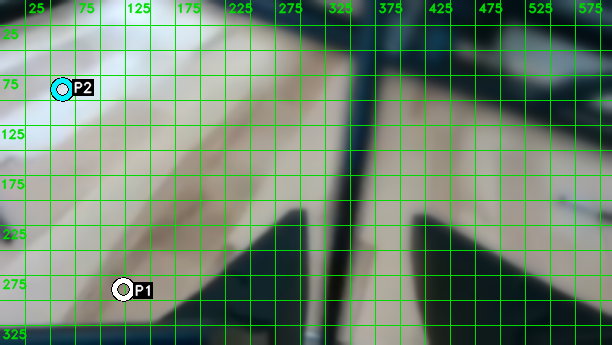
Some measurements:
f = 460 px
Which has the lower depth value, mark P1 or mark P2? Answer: Mark P1.
